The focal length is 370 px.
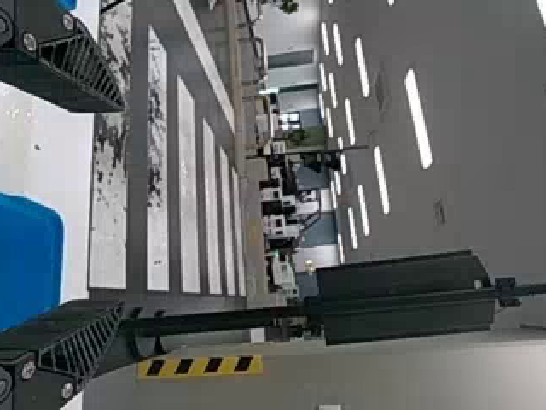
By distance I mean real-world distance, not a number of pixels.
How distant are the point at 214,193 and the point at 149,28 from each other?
2.168 m

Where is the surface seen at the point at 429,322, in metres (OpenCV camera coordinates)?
(0.640, 0.482, 1.554)

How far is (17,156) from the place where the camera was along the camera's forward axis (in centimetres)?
48.4

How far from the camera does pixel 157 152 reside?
9.898 feet

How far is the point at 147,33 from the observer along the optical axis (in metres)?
3.075

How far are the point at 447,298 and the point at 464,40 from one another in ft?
8.825

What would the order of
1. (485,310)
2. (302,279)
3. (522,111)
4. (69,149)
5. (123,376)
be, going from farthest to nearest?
(302,279) → (522,111) → (123,376) → (485,310) → (69,149)

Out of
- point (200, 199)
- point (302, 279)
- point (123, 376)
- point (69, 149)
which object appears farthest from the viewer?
point (302, 279)

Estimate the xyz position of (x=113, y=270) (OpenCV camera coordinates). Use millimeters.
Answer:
(-931, 384, 2111)

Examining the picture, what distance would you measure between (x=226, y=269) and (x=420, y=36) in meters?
3.643

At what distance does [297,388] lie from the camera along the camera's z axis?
2125 mm

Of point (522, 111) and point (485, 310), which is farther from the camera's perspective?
point (522, 111)

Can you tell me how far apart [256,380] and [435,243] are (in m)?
2.747

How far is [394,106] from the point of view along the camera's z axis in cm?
521.3

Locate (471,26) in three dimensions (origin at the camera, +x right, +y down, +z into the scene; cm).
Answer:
(164.7, -148.3, 313.3)

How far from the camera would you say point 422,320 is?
1.557 meters

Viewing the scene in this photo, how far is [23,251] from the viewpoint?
1.400 feet

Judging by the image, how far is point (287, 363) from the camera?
2160mm

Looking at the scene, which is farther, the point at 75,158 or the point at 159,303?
the point at 159,303

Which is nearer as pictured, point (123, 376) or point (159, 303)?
point (123, 376)

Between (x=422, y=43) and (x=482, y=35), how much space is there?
126.0cm

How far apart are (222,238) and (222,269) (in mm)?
425

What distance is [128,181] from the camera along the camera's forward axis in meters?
2.442
